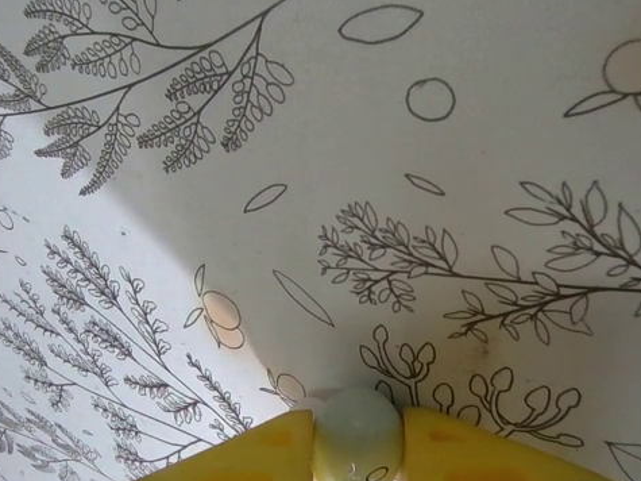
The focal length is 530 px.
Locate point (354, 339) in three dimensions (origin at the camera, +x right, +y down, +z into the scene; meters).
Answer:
(0.006, 0.017, 0.090)

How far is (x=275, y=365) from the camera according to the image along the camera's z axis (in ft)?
0.34

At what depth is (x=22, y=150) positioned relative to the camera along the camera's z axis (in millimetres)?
118

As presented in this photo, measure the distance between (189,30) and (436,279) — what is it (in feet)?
0.17

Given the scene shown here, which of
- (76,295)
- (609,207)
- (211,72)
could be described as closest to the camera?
(609,207)

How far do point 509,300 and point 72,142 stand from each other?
0.290 feet

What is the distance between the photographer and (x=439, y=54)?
0.203 feet

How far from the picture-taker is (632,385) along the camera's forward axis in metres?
0.07

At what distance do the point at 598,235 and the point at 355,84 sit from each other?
36mm

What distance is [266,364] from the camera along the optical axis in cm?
10.5

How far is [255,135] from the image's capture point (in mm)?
82

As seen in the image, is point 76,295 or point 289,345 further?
point 76,295

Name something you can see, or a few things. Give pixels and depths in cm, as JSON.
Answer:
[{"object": "small whitish-mint earbud", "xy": [358, 442], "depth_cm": 8.7}]

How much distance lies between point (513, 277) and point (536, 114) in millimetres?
22

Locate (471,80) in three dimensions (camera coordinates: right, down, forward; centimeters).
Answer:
(1.8, -1.9, 6.1)

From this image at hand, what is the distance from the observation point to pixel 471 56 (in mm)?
60

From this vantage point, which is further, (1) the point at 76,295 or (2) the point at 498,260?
(1) the point at 76,295

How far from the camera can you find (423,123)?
0.219ft
